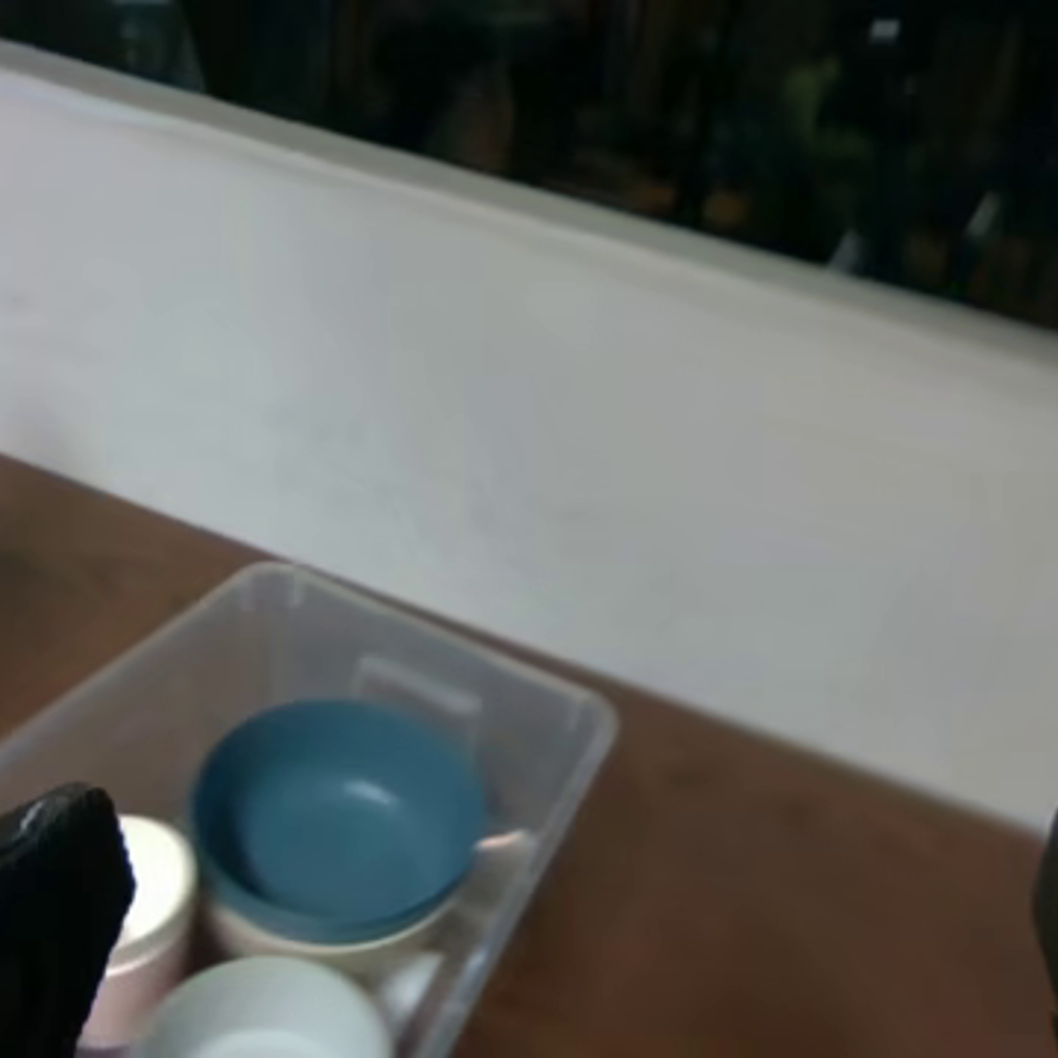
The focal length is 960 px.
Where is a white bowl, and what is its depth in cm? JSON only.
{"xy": [265, 1009], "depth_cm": 49.6}
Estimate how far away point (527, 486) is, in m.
0.796
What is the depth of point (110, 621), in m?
0.785
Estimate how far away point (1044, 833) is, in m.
0.795
